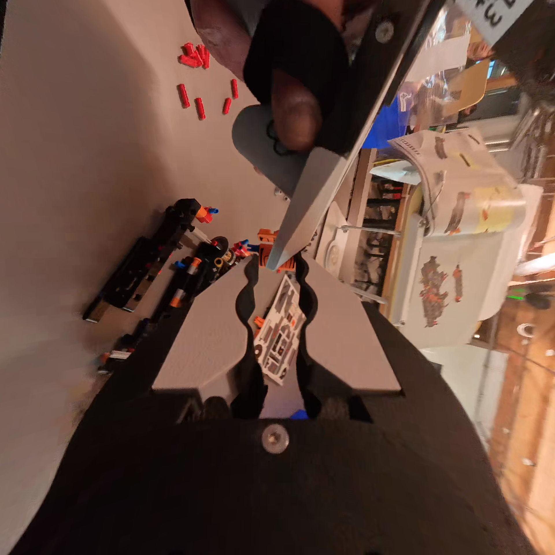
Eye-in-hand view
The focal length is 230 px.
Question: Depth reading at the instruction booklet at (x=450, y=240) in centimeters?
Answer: approx. 43 centimetres

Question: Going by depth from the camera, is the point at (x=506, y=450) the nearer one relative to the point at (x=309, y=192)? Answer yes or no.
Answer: no

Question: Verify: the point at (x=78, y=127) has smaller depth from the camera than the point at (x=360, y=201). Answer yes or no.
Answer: yes

